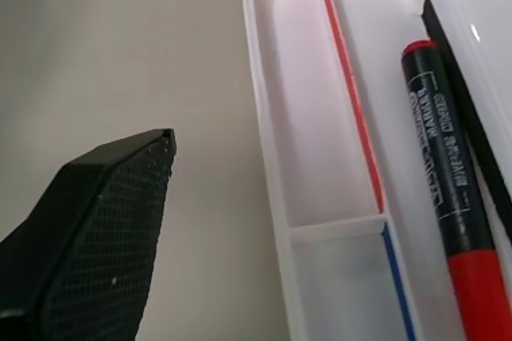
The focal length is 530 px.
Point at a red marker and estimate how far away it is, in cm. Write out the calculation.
Pixel: (456, 197)
Endpoints: (435, 206), (479, 195)
Apparent size = sqrt((479 - 435)**2 + (206 - 195)**2) = 45 px
Real size ~ 1.7 cm
Depth = focal length * real size / apparent size = 530 * 1.7 / 45 = 20.0 cm
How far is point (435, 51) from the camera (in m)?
0.228
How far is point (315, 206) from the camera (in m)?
0.208
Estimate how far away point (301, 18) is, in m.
0.259
